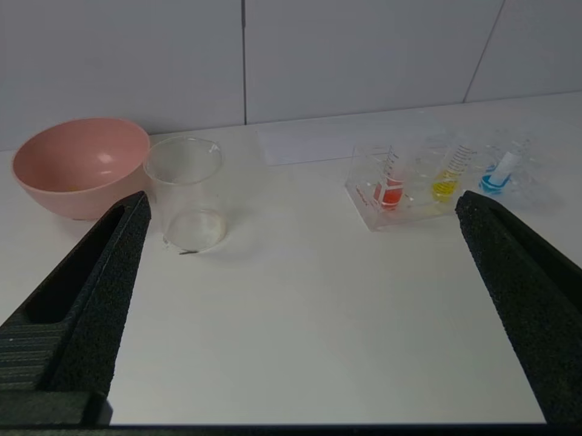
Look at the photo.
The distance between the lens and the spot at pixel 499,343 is 37.6 centimetres.
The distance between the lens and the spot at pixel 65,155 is 47.0 centimetres.
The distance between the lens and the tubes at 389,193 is 47.6 centimetres.
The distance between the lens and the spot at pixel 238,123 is 62.2 centimetres.
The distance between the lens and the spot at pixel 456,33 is 60.9 centimetres.
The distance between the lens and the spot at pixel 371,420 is 32.2 centimetres.
